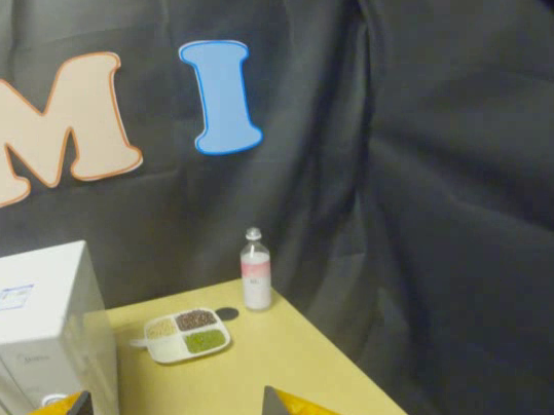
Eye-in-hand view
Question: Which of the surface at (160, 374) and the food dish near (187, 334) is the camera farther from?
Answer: The food dish near (187, 334)

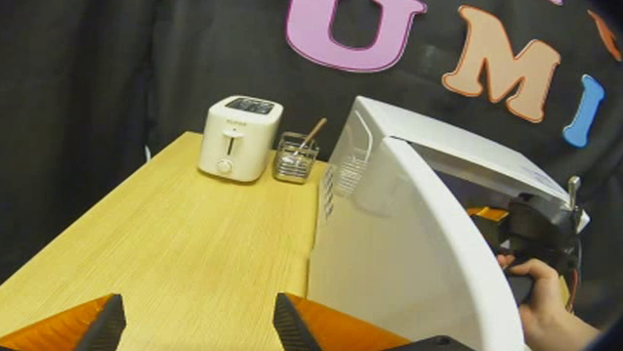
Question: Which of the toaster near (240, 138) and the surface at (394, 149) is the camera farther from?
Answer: The toaster near (240, 138)

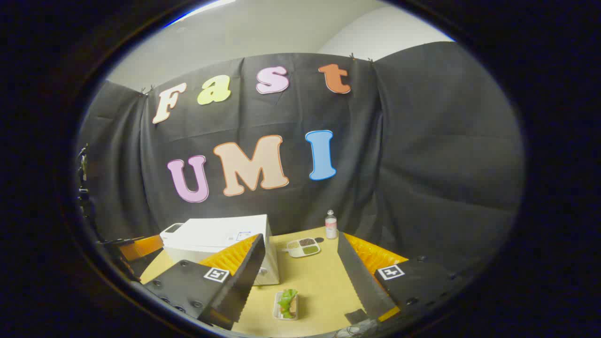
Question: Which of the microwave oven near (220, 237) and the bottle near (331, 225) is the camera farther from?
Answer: The bottle

